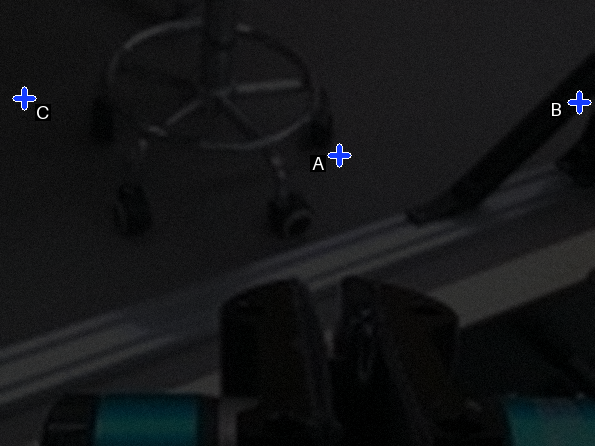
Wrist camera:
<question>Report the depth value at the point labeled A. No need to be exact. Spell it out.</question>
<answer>five feet</answer>
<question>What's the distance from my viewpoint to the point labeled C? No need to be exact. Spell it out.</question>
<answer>five feet</answer>
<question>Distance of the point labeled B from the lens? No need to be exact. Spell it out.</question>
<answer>five feet</answer>
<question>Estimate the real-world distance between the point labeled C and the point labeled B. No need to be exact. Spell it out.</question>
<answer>three feet</answer>
